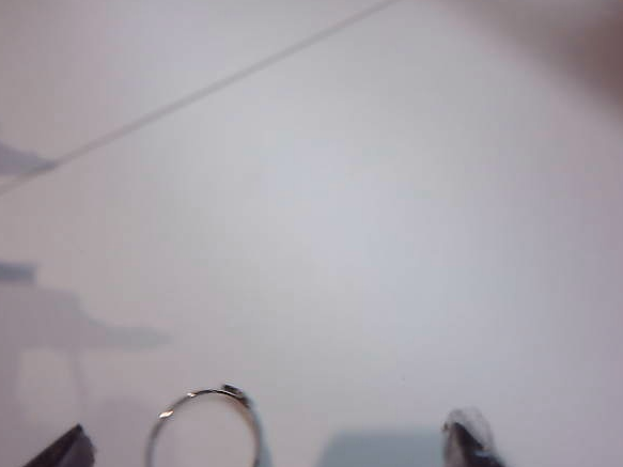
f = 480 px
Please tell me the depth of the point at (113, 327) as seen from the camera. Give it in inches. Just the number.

10.7

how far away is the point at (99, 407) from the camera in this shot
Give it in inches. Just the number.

9.7

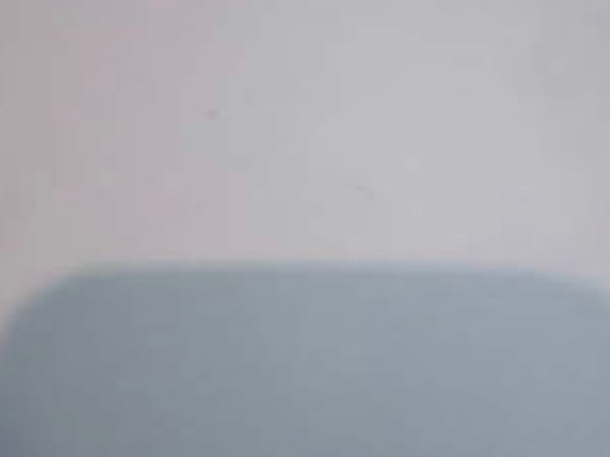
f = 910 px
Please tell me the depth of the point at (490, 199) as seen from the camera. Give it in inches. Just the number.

4.6

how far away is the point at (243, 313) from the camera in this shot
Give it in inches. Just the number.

4.4

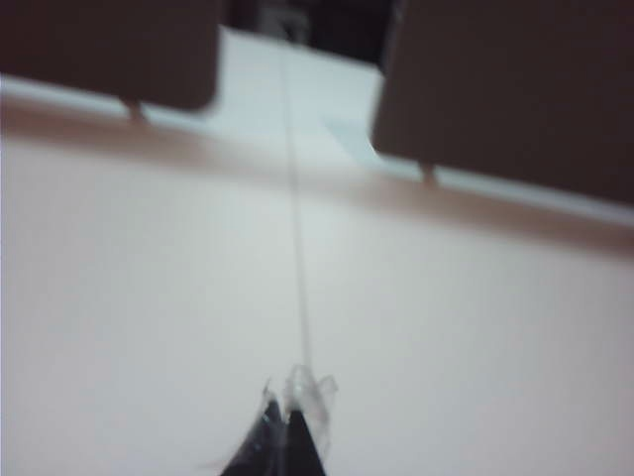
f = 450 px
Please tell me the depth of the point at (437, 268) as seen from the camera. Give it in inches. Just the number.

17.8

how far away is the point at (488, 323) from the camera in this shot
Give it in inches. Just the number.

15.6

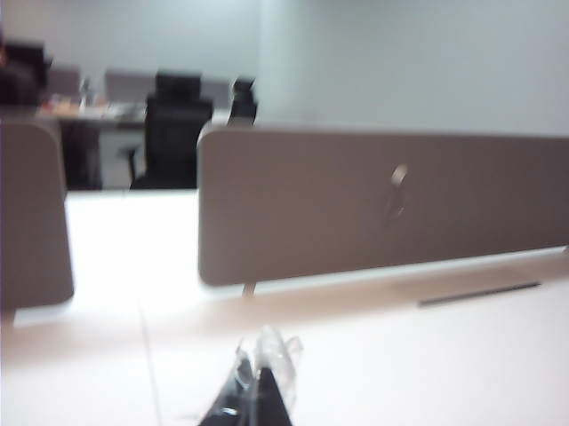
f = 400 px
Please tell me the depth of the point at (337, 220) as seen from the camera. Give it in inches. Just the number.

31.5

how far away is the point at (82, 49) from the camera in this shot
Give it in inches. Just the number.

142.1

